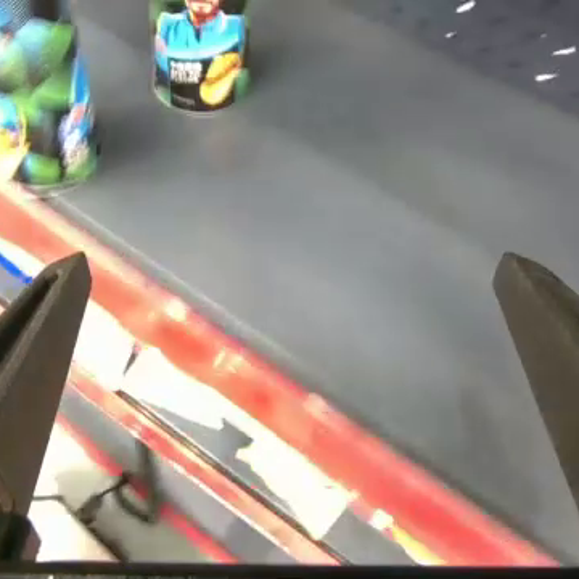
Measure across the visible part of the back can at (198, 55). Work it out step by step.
Real span ≈ 5.9 cm
Edges: (153, 57), (244, 55)
Span in the image = sqrt((244 - 153)^2 + (57 - 55)^2) = 91 px
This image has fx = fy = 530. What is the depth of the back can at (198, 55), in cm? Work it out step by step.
Depth = focal length * real span / span in the image = 530 * 5.9 / 91 = 34.4 cm
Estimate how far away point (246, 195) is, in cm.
32.9
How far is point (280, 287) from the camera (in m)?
0.29
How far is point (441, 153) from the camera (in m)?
0.37
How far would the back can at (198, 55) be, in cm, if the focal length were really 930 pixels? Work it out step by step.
Depth = focal length * real span / span in the image = 930 * 5.9 / 91 = 60.3 cm
